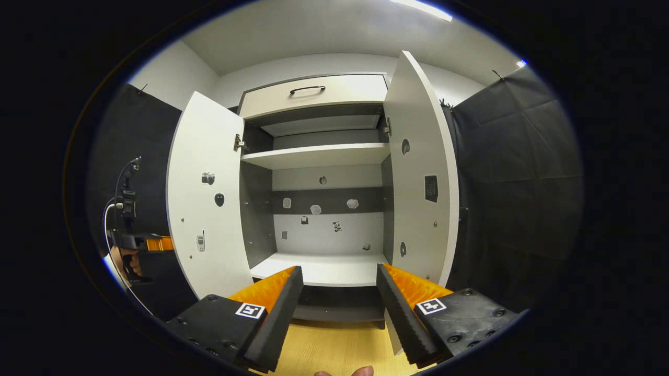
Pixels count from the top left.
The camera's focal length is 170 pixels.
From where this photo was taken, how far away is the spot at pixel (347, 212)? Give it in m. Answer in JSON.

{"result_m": 0.753}

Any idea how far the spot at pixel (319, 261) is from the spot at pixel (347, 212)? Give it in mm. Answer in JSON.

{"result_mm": 278}

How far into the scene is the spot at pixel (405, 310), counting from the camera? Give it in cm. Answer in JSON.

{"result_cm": 6.8}

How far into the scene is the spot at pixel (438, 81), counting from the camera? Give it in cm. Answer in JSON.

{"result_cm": 93.4}

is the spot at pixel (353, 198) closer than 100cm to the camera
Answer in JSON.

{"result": true}

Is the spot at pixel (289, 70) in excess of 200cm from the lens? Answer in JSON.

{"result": false}

